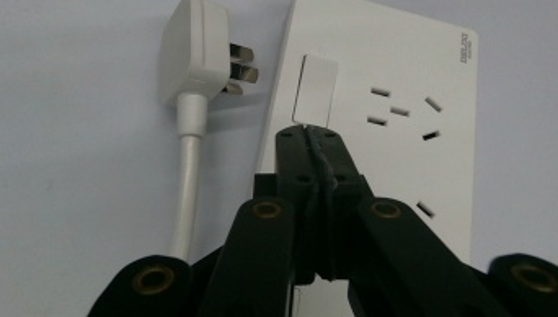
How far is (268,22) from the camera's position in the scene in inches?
6.76

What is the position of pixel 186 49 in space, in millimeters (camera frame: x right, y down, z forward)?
(-33, -39, 126)

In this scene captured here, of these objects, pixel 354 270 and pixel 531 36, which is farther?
pixel 531 36

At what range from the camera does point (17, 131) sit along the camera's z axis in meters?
0.143

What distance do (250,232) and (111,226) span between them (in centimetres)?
9.6

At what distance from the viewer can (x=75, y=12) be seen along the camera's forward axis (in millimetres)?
158

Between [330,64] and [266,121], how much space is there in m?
0.036

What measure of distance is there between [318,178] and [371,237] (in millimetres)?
22

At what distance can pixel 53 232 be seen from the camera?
137 mm

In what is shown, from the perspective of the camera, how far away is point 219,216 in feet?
0.484

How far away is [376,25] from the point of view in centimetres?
15.1

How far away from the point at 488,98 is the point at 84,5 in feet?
0.665

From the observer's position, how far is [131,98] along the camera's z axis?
153 mm

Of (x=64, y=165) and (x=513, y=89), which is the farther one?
(x=513, y=89)

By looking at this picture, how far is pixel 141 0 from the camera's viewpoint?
0.538 feet

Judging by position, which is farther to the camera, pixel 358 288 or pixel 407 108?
pixel 407 108

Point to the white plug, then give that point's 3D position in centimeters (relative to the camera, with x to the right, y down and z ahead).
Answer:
(199, 49), at (-2.8, -3.8, 12.4)

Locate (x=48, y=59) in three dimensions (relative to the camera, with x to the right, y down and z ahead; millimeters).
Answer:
(-100, -43, 151)
